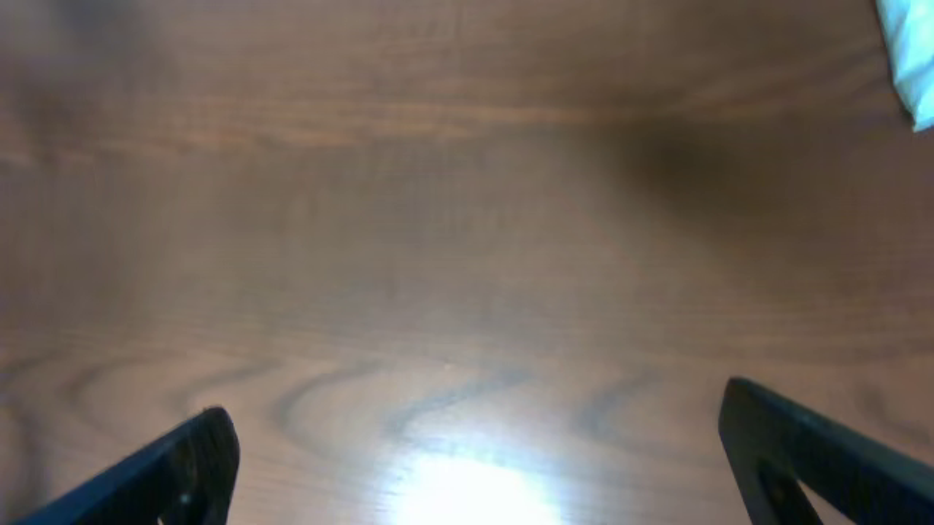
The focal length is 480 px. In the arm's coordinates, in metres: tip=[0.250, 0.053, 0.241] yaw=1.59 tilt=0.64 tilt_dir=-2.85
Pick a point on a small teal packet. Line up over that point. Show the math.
Small teal packet: at (907, 26)
Where the gripper would land: (535, 373)
Gap right in the picture: about 0.240 m
Gap up in the picture: about 0.218 m
Picture right, in the arm's axes = (cos(yaw), sin(yaw)) = (cos(1.59), sin(1.59)) = (-0.019, 1.000)
Picture up, in the arm's axes = (-sin(yaw), cos(yaw)) = (-1.000, -0.019)
Move = gap right * picture right + gap up * picture up = 0.240 * (-0.019, 1.000) + 0.218 * (-1.000, -0.019) = (-0.223, 0.236) m
New position = tip + move = (0.250, 0.053) + (-0.223, 0.236) = (0.027, 0.289) m
Length of the move = sqrt((-0.223)^2 + 0.236^2) = 0.325 m
Lined up already (within 0.02 m)? 0.325 >= 0.02, so no
